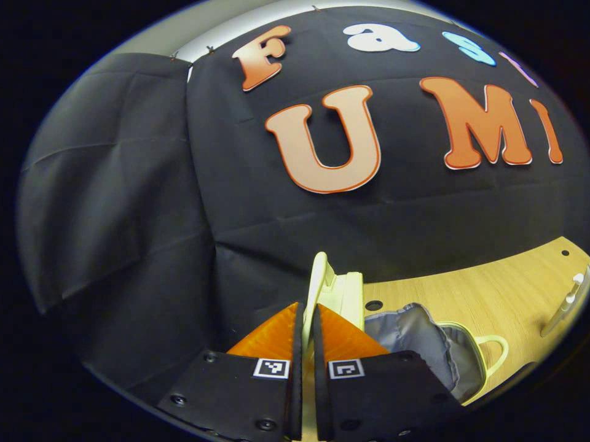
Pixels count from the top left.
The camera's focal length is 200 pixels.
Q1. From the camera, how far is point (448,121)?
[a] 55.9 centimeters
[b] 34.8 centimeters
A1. b

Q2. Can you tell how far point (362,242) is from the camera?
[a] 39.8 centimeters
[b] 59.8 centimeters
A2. b

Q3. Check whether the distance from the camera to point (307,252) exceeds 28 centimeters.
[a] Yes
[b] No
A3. a

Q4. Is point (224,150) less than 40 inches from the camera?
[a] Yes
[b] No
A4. a

